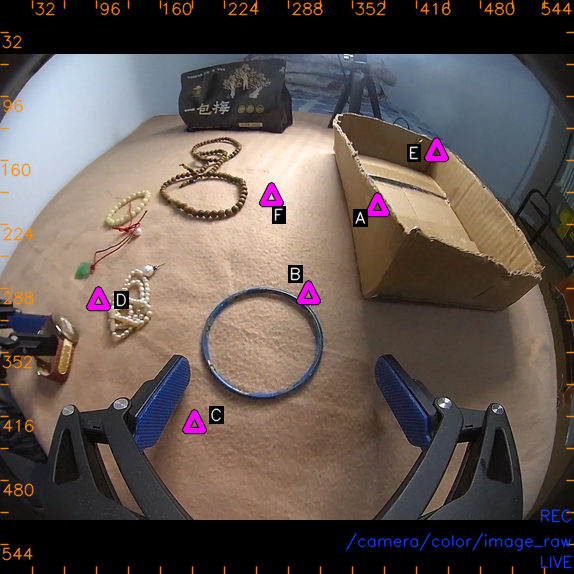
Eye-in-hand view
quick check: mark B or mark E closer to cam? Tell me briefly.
Of mark B and mark E, the shallower in depth is mark B.

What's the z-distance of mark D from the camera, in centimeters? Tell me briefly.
The camera sees mark D at a depth of 13.9 cm.

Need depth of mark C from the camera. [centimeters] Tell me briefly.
The estimated depth of mark C from the camera is 10.0 cm.

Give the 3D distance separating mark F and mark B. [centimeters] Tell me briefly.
Measured in 3D, the distance from mark F to mark B is 11.5 cm.

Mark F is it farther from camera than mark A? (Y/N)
Y

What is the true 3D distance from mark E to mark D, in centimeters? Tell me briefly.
The direct distance between mark E and mark D works out to 45.3 cm.

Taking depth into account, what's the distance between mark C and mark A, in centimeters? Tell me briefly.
From mark C to mark A it is 15.2 cm.

